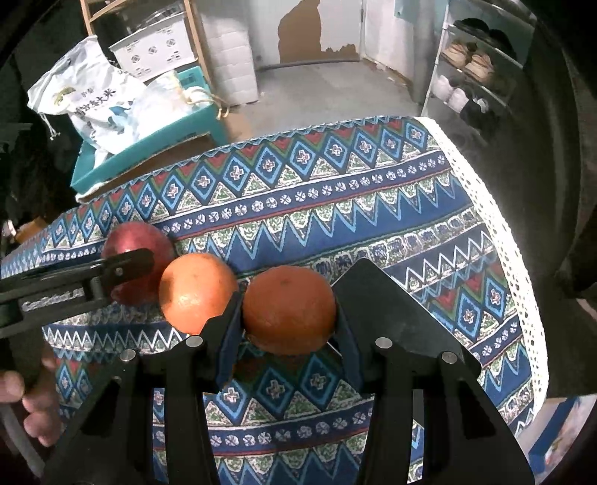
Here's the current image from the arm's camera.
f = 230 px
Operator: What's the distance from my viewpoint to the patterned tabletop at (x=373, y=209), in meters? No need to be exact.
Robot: about 0.21 m
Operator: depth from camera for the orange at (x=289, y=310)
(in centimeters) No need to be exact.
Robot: about 9 cm
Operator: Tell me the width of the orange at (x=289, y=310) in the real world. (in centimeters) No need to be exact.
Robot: about 4 cm
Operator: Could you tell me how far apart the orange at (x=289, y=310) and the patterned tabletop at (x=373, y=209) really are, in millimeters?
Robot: about 155 mm
